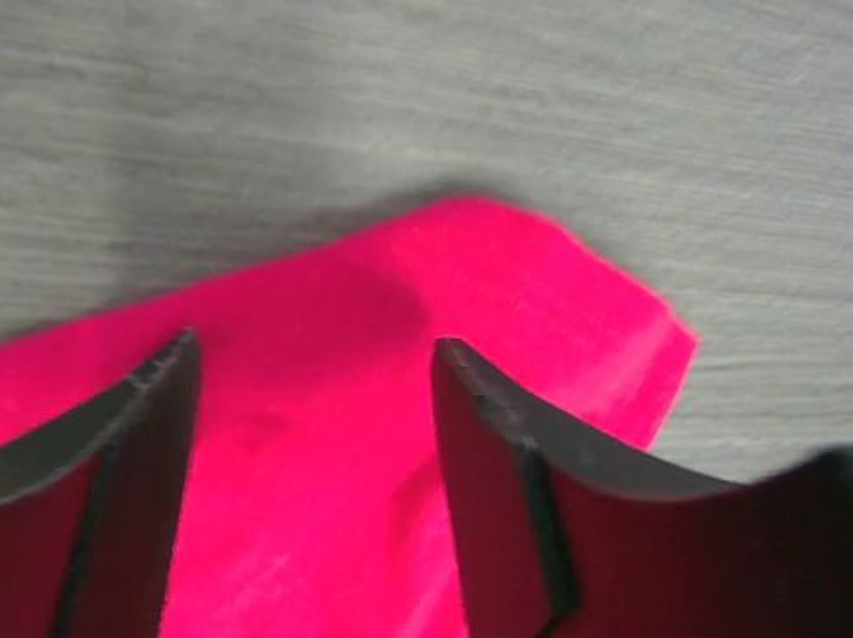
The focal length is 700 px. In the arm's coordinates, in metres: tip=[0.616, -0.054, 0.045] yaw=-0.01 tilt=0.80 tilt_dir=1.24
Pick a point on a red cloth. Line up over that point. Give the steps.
Red cloth: at (318, 567)
Spot straight below the gripper: (298, 324)
Gap right in the image ≈ 0.007 m
Gap up in the image ≈ -0.066 m
Image right, in the arm's axes = (cos(yaw), sin(yaw)) = (cos(-0.01), sin(-0.01)) = (1.000, -0.010)
Image up, in the arm's axes = (-sin(yaw), cos(yaw)) = (0.010, 1.000)
Move = gap right · image right + gap up · image up = 0.007 · (1.000, -0.010) + (-0.066) · (0.010, 1.000) = (0.006, -0.066) m
Goal = tip + move = (0.616, -0.054) + (0.006, -0.066) = (0.622, -0.120) m
Length of the move = √(0.006² + (-0.066)²) = 0.066 m
Lined up already (within 0.02 m)? 0.066 ≥ 0.02, so no
